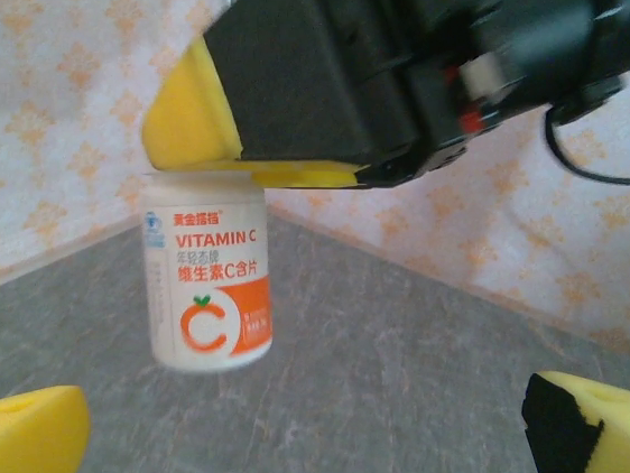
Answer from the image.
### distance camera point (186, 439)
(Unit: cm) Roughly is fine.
36 cm

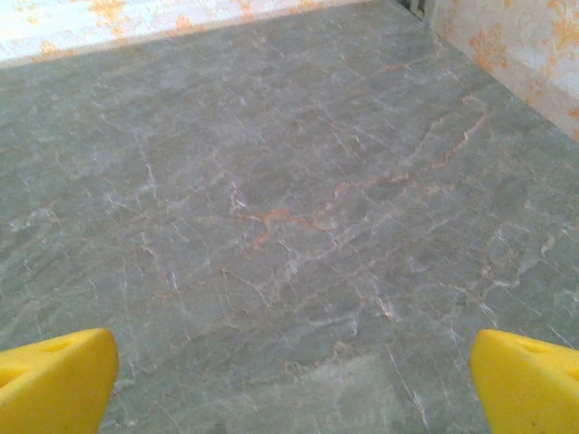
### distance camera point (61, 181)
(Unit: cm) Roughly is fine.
23 cm

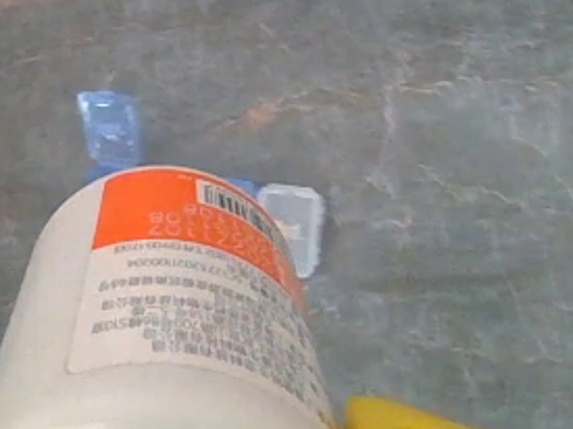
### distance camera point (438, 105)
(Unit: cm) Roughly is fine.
38 cm

